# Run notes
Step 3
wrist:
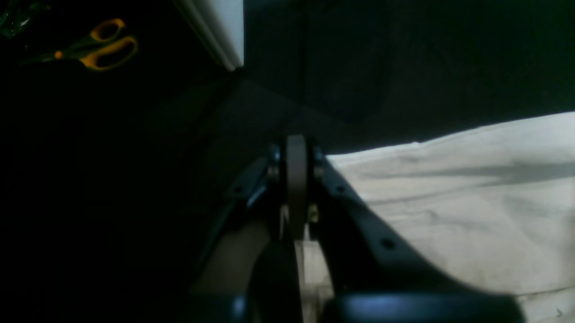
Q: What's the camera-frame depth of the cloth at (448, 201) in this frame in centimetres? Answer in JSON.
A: {"value_cm": 24.7}
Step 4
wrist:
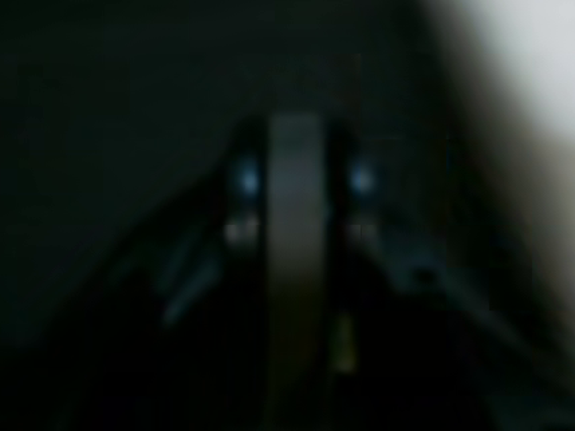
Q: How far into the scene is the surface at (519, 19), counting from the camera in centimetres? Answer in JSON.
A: {"value_cm": 17.7}
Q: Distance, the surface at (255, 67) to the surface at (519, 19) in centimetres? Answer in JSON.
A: {"value_cm": 6.6}
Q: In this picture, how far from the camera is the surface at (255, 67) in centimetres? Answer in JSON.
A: {"value_cm": 17.4}
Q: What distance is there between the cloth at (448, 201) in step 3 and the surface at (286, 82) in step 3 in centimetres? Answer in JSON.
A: {"value_cm": 21.9}
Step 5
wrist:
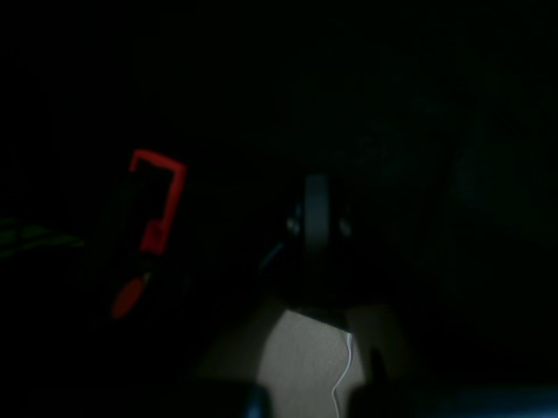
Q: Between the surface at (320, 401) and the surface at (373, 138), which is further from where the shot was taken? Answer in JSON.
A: {"value": "surface at (320, 401)"}
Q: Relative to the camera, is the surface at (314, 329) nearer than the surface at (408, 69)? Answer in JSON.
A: {"value": false}
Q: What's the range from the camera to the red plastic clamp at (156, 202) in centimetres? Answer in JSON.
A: {"value_cm": 17.3}
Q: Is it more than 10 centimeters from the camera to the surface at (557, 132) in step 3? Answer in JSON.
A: {"value": true}
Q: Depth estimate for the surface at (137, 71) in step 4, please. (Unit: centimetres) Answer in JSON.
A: {"value_cm": 17.2}
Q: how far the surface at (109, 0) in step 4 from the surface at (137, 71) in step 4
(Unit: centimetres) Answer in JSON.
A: {"value_cm": 1.8}
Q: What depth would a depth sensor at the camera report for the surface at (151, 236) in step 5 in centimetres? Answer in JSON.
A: {"value_cm": 18.2}
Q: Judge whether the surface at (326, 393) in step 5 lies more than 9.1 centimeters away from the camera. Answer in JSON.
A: {"value": true}
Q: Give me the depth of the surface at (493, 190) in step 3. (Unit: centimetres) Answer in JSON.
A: {"value_cm": 24.2}
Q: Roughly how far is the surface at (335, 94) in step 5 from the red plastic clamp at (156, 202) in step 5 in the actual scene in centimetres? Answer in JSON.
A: {"value_cm": 10.7}
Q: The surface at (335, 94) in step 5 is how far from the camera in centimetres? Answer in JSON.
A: {"value_cm": 15.3}
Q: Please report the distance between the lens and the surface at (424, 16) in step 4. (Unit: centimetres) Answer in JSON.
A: {"value_cm": 17.6}
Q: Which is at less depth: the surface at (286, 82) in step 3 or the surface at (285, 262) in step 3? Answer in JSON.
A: {"value": "surface at (285, 262) in step 3"}
